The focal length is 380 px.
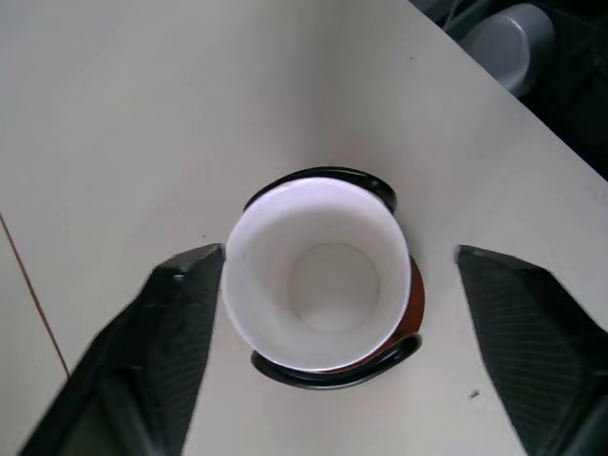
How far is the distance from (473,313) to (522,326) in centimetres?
2.3

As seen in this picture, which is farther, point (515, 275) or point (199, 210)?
point (199, 210)

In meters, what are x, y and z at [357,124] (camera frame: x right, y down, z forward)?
(0.039, -0.075, 0.268)

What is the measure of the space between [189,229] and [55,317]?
0.118 m

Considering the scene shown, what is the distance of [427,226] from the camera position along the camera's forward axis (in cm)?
24.0

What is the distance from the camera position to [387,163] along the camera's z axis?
0.842ft

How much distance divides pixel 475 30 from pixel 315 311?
369mm

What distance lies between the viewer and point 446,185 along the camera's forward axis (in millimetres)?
248

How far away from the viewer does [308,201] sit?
16.2cm

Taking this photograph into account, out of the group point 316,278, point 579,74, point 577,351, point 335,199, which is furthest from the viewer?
point 579,74

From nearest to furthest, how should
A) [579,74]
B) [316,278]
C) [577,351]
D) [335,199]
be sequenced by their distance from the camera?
[577,351], [335,199], [316,278], [579,74]

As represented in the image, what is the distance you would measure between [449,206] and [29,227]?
0.315m

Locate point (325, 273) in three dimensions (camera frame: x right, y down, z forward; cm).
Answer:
(1.3, 2.8, 23.4)

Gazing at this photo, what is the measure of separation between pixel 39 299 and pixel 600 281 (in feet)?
1.240

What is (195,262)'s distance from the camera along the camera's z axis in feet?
0.268

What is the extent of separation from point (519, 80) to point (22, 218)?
0.492 m

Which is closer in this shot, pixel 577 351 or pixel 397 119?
pixel 577 351

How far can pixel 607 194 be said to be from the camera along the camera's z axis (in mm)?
233

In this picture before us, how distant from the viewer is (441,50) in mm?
277

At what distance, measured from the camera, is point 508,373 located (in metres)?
0.078

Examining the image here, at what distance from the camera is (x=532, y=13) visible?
0.384 metres

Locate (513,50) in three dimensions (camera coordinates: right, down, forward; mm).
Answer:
(223, -189, 393)
